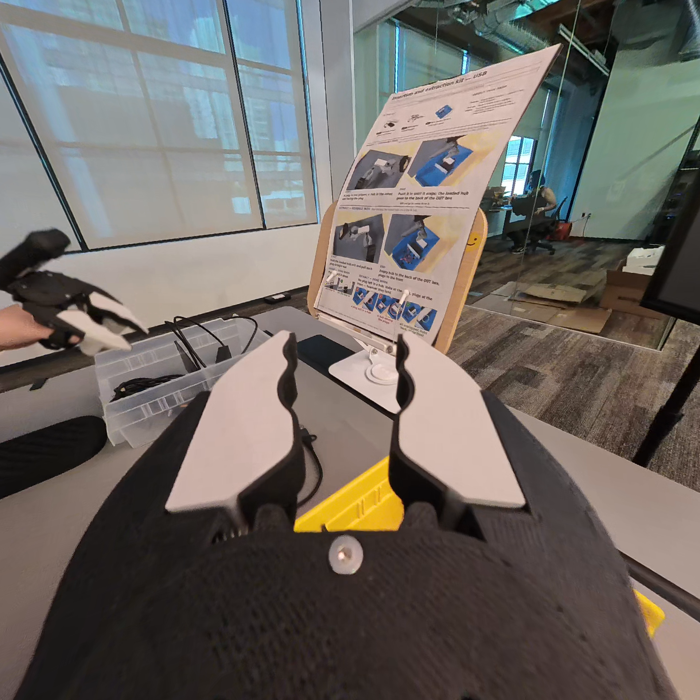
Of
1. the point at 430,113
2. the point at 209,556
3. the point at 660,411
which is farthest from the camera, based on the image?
the point at 660,411

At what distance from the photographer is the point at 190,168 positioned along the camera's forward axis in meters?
2.600

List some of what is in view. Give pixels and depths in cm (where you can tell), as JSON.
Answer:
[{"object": "instruction sheet", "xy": [424, 197], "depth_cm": 43.1}, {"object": "white stand", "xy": [371, 375], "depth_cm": 62.6}, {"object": "clear plastic bin", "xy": [159, 378]}, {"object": "desk", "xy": [499, 212]}]

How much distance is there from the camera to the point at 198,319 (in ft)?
9.705

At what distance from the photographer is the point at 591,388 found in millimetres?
1695

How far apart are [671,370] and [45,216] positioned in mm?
4319

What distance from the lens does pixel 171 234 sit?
2.650 metres

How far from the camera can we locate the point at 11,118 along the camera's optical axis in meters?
1.880

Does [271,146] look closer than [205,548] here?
No

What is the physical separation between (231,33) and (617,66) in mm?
5887

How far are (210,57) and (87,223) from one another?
1703mm

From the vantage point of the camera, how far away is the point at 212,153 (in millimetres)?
2667

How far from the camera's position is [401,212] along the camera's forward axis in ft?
1.504

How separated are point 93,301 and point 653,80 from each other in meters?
7.465

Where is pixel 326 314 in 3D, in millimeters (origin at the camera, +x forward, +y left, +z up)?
(577, 47, 69)

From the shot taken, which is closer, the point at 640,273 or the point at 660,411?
the point at 660,411

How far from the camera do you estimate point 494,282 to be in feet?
12.065

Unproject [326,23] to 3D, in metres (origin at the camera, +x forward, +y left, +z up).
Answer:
(2.777, 0.222, 3.087)
